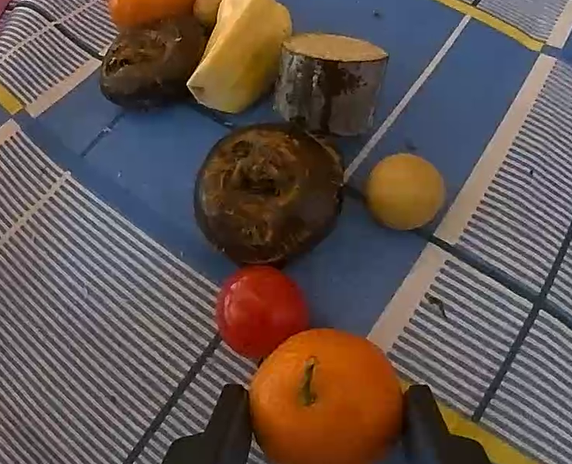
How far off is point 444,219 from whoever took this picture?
About 0.150 meters
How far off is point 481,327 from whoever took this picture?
About 0.134 meters
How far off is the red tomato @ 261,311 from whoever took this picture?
About 0.126 meters
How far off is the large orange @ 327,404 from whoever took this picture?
About 0.100 meters
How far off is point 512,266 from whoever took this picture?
About 0.140 meters
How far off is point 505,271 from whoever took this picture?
About 0.140 meters
